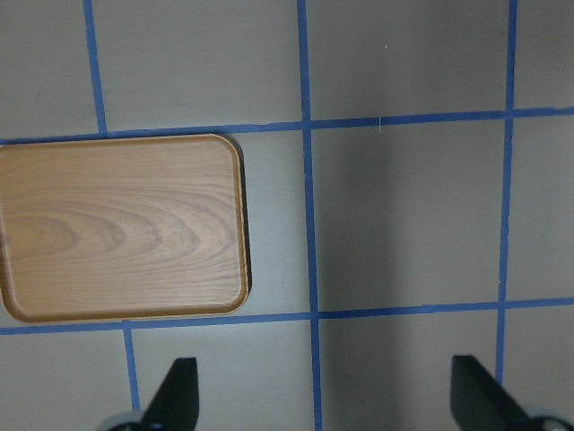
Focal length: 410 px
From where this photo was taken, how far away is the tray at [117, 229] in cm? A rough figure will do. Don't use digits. fifty-one centimetres
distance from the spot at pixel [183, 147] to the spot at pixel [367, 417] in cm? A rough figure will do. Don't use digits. forty-three centimetres
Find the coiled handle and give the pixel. not in view
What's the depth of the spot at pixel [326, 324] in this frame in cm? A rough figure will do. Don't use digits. fifty-four centimetres
